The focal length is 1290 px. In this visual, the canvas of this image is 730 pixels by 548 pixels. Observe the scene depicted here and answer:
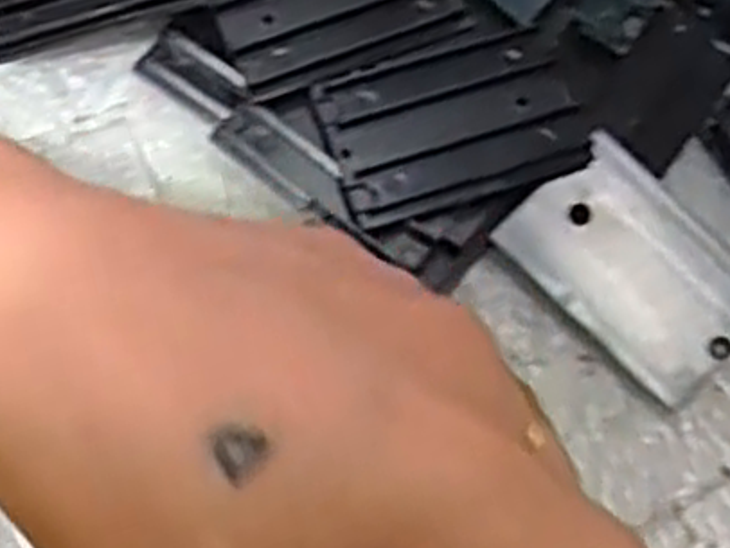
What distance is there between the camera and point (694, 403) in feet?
0.954

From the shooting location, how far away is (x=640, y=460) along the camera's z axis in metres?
0.288

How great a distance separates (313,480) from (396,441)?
1.4cm

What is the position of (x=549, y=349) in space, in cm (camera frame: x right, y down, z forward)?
(4.1, 1.7, 29.3)

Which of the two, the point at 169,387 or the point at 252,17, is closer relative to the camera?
the point at 169,387

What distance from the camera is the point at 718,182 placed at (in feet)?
1.016

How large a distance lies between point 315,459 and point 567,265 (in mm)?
118

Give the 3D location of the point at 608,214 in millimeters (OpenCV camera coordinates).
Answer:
(54, -13, 292)

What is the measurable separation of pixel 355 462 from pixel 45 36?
15.8 centimetres

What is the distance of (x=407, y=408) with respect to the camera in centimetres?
19.6

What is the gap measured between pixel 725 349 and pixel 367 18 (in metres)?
0.107

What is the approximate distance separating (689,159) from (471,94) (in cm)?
5.8

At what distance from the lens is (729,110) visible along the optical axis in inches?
12.04

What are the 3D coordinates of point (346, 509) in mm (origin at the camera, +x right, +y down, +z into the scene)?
(-3, 35, 193)

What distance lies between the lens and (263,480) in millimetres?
189

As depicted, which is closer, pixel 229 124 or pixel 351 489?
pixel 351 489

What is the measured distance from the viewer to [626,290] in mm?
289

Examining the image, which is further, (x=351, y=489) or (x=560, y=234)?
(x=560, y=234)

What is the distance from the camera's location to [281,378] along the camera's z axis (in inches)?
7.48

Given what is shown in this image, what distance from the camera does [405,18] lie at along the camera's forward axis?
11.47 inches
